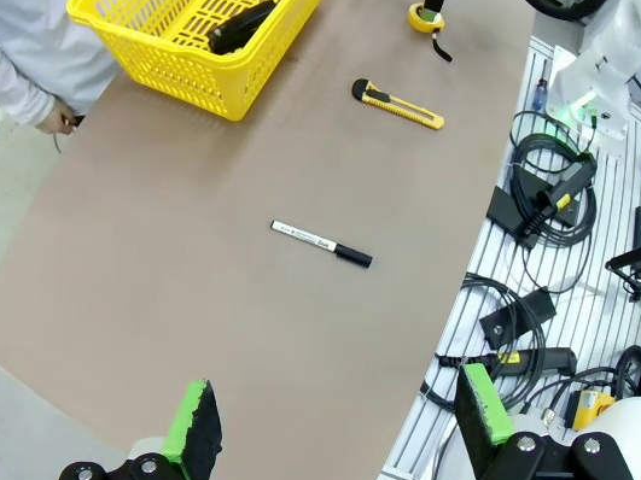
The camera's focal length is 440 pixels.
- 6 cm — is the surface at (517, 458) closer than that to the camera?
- no
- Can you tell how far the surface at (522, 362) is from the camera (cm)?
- approximately 66.4 cm
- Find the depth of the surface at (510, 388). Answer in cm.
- approximately 66.1 cm
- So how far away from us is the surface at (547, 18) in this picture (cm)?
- approximately 197.9 cm
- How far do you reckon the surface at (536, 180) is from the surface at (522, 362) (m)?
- approximately 0.353 m
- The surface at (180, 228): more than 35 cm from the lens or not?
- yes
